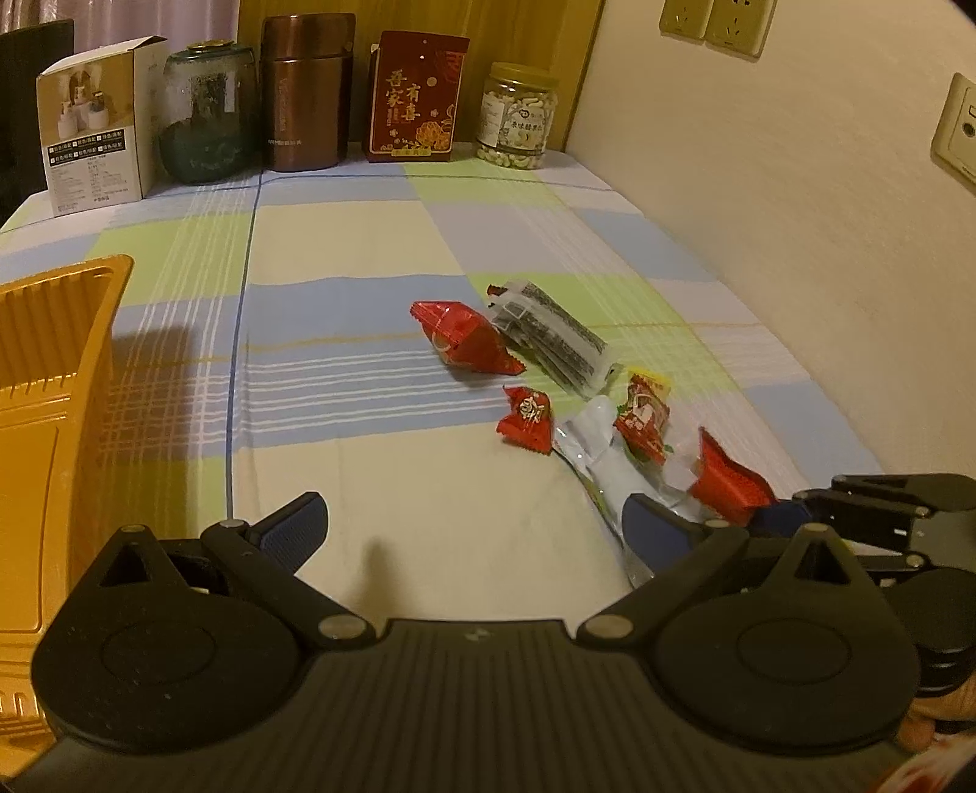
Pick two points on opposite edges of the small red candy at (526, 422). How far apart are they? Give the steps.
Physical size ≈ 3.1 cm
Edge pixels: (522, 446), (533, 390)
Apparent size = √((533 − 522)² + (446 − 390)²) = 57 px
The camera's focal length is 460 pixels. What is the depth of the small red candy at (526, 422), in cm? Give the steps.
Distance from the camera = focal length × physical size / apparent size = 460 × 3.1 / 57 = 25.0 cm
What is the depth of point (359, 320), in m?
0.292
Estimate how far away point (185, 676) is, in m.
0.042
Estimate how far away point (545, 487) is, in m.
0.223
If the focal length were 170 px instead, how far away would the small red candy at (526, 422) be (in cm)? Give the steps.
Distance from the camera = focal length × physical size / apparent size = 170 × 3.1 / 57 = 9.2 cm
